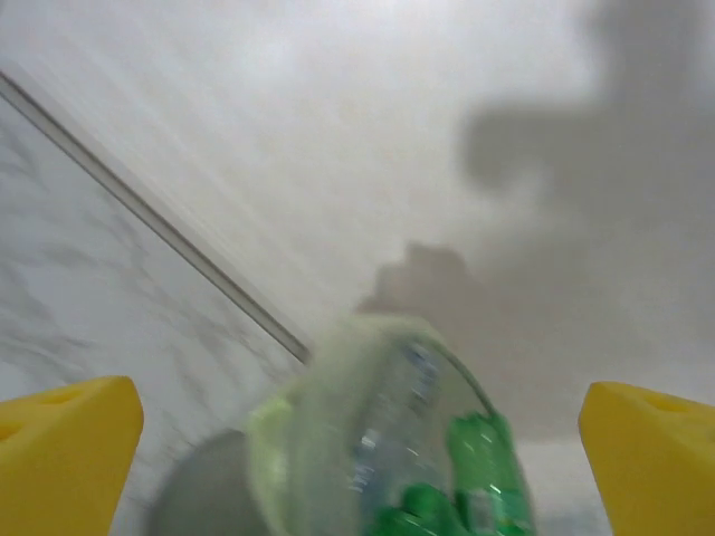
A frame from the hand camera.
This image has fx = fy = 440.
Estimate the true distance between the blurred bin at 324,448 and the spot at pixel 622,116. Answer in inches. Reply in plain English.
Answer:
Straight-line distance, the blurred bin at 324,448 to the spot at pixel 622,116: 15.4 inches.
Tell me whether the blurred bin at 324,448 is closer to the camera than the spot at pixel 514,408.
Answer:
yes
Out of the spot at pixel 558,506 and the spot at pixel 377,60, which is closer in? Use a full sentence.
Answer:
Of the spot at pixel 558,506 and the spot at pixel 377,60, nearest the camera position is the spot at pixel 377,60.
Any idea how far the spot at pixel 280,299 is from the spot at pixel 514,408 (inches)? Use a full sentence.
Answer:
The distance from the spot at pixel 280,299 to the spot at pixel 514,408 is 15.9 inches.
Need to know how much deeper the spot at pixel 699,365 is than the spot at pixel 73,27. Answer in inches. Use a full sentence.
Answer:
Depth-wise, the spot at pixel 699,365 exceeds the spot at pixel 73,27 by 3.5 inches.
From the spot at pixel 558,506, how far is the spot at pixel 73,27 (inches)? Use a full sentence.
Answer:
The direct distance between the spot at pixel 558,506 and the spot at pixel 73,27 works out to 42.2 inches.
